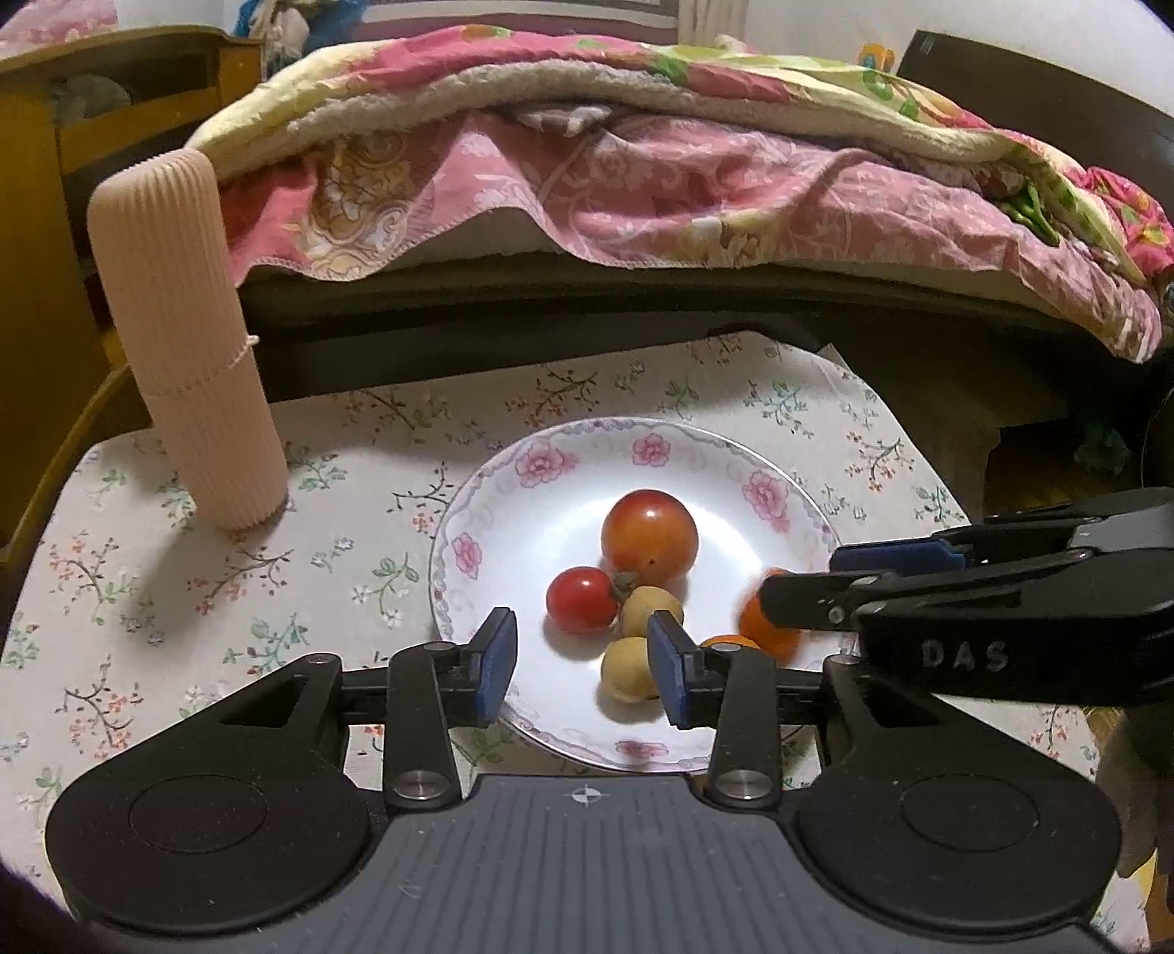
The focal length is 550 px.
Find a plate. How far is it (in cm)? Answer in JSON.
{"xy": [527, 518], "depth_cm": 26.6}
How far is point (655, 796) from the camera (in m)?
0.060
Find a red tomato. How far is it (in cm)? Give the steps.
Pixel: (580, 601)
Edges: (547, 611), (611, 591)
Apparent size = √((611 - 547)² + (611 - 591)²) = 67 px
Actual size ≈ 2.8 cm
Distance from the camera = focal length · actual size / apparent size = 550 · 2.8 / 67 = 23.0 cm
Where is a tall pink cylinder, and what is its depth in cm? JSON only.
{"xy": [156, 227], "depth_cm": 13.8}
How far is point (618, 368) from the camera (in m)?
0.359
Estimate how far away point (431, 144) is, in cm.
26.3
